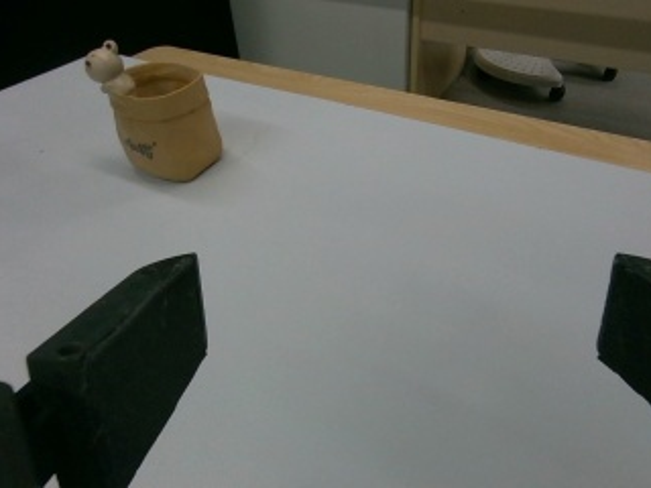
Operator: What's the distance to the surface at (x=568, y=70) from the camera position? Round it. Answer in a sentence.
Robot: The surface at (x=568, y=70) lies at roughly 75 in from the camera.
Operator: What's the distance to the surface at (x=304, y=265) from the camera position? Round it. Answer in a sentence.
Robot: The surface at (x=304, y=265) lies at roughly 12 in from the camera.
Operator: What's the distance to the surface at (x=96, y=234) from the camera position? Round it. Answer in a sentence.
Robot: The surface at (x=96, y=234) lies at roughly 14 in from the camera.
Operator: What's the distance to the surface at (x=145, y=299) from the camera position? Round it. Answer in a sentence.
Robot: The surface at (x=145, y=299) lies at roughly 3 in from the camera.
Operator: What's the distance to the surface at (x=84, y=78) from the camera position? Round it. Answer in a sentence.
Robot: The surface at (x=84, y=78) lies at roughly 23 in from the camera.
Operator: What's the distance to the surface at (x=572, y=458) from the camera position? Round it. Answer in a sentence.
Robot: The surface at (x=572, y=458) lies at roughly 8 in from the camera.
